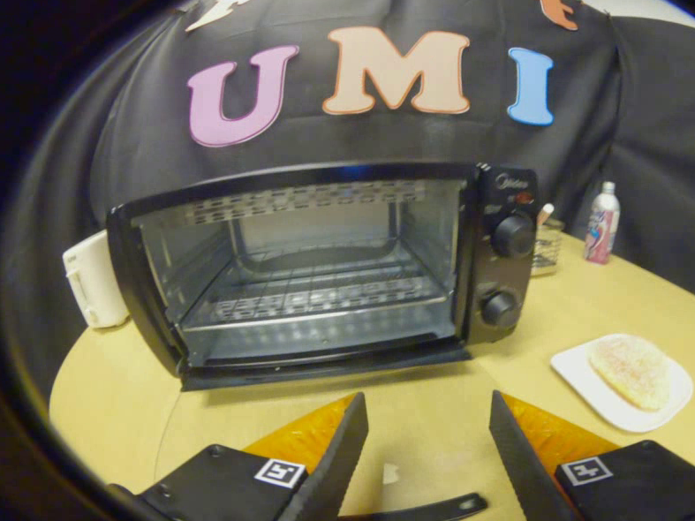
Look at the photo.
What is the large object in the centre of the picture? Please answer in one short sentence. It is a black toaster oven.
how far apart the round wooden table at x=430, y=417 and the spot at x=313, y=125 64.5 centimetres
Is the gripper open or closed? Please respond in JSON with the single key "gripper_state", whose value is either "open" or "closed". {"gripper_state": "open"}
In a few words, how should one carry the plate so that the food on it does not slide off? Keep it level and move slowly.
